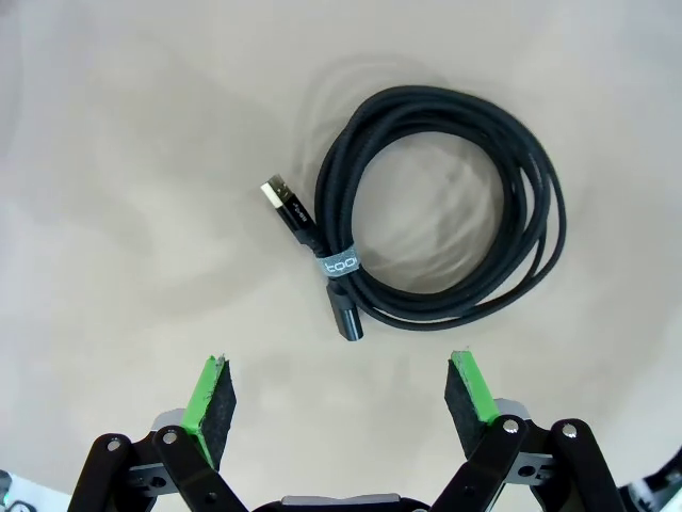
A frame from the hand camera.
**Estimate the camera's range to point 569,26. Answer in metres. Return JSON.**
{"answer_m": 0.17}

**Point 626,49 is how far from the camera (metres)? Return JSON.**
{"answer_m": 0.17}

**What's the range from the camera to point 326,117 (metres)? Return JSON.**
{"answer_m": 0.18}

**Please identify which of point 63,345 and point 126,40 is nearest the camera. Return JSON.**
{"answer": "point 126,40"}

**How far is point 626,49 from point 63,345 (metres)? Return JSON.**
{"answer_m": 0.42}

